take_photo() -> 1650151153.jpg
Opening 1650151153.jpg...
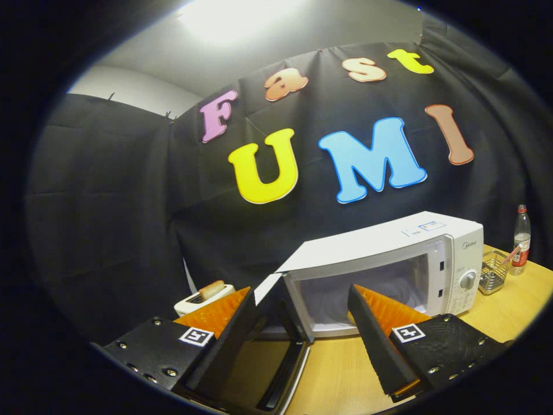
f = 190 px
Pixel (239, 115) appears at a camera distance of 81.6 cm.
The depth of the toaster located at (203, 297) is 42.5 cm.
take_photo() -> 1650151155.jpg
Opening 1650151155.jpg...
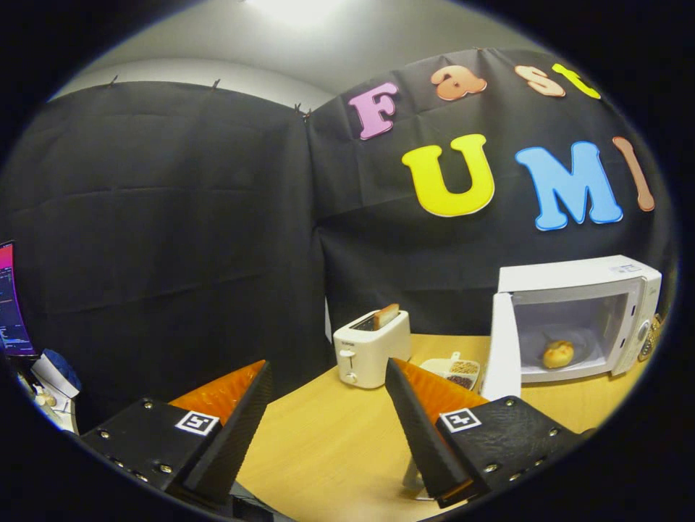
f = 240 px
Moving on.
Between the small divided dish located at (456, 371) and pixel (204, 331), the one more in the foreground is the small divided dish located at (456, 371).
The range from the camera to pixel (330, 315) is 103.3 cm.
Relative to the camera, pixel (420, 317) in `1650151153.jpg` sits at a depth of 6.7 cm.
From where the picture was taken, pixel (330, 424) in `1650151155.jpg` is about 34.8 cm away.
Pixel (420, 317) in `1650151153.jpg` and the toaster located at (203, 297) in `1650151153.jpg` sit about 49.7 cm from each other.
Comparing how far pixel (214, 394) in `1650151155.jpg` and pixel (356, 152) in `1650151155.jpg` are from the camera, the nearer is pixel (214, 394) in `1650151155.jpg`.
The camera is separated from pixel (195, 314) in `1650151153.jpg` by 9.6 cm.
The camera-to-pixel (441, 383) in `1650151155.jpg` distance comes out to 10.3 cm.
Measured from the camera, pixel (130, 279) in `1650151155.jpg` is 44.2 cm away.
